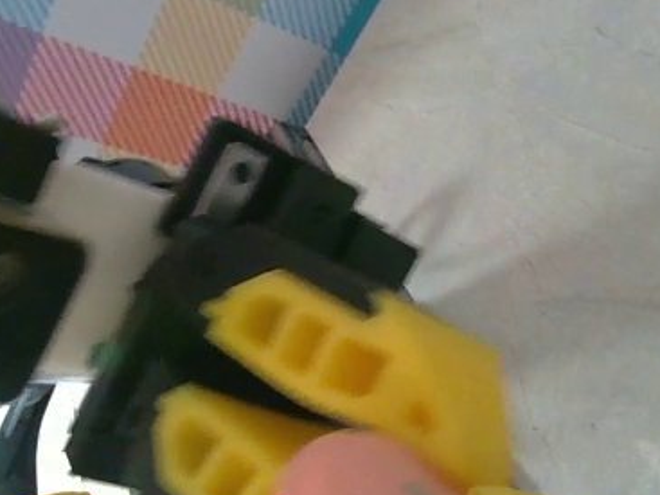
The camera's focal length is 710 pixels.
What's the distance to the spot at pixel (374, 355) from the camera position? Give it in cm. Roughly is fine. Reply in plain English.
Answer:
The distance between the lens and the spot at pixel (374, 355) is 13 cm.
How much is the distance from the spot at pixel (648, 164) to the spot at pixel (567, 83)? Give it in cm. Roughly is fine. Reply in plain English.
Answer:
The spot at pixel (648, 164) and the spot at pixel (567, 83) are 8 cm apart.
Checking: how far is the spot at pixel (211, 182) from my camera right now? Give it in cm. Roughly is fine. Reply in plain English.
Answer:
Looking through the camera, the spot at pixel (211, 182) is about 17 cm away.
Find the distance between the spot at pixel (365, 492) and the camera. Give it in cm. Roughly is fine. Reply in plain English.
Answer:
Along the camera's viewing axis, the spot at pixel (365, 492) is 11 cm out.
Distance of the spot at pixel (482, 492) from the lens? Give it in cm. Roughly is fine. Reply in plain English.
Answer:
The depth of the spot at pixel (482, 492) is 9 cm.
distance camera the spot at pixel (567, 83)
Give it in cm. Roughly is fine. Reply in plain English.
Answer:
In this image, the depth of the spot at pixel (567, 83) is roughly 46 cm.
